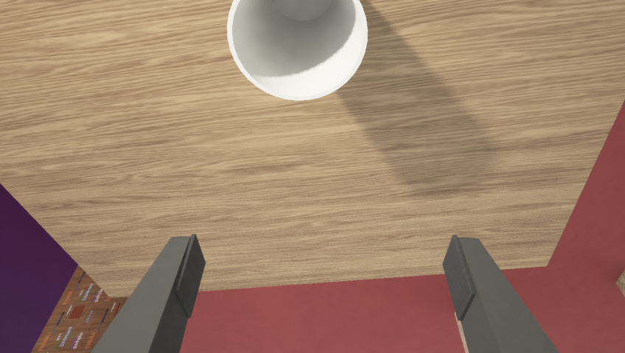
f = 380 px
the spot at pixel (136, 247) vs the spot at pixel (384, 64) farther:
The spot at pixel (136, 247)
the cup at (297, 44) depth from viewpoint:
305 millimetres
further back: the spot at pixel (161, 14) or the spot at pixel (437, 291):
The spot at pixel (437, 291)
